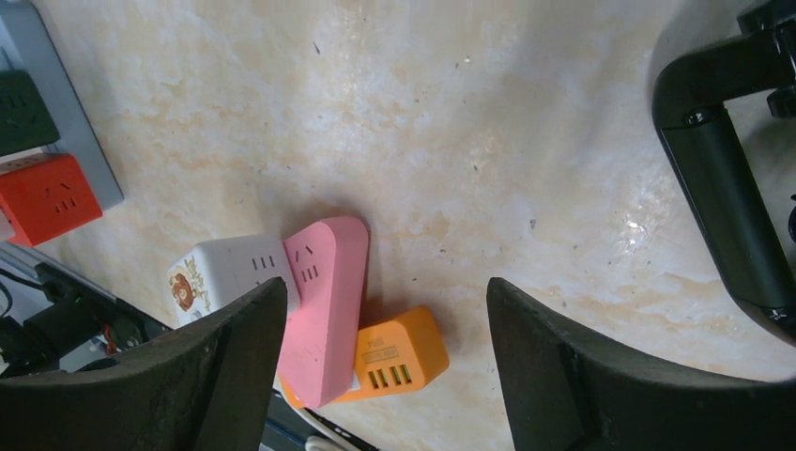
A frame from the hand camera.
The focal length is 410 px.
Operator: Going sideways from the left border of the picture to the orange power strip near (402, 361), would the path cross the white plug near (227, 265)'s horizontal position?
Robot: yes
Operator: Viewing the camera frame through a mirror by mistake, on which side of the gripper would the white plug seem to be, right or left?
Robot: right
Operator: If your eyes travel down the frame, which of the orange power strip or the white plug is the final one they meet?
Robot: the orange power strip
